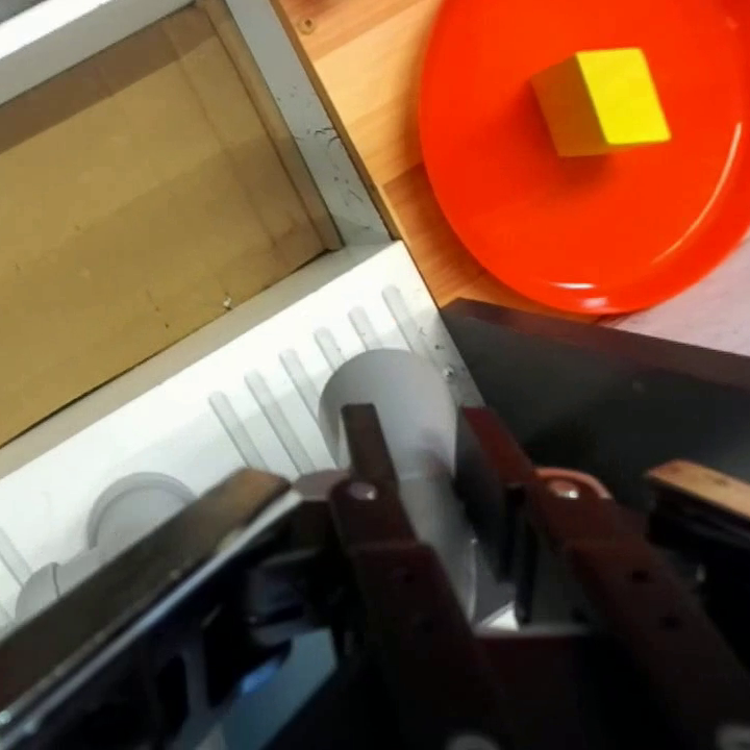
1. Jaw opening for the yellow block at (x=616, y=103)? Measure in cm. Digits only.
4.6
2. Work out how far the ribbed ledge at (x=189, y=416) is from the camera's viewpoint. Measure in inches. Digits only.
13.4
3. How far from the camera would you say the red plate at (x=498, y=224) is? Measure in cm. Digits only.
33.6
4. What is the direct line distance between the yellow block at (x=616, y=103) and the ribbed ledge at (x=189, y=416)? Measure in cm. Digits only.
21.6
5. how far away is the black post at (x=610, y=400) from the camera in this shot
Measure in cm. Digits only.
23.2
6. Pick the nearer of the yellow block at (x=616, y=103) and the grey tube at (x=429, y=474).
grey tube
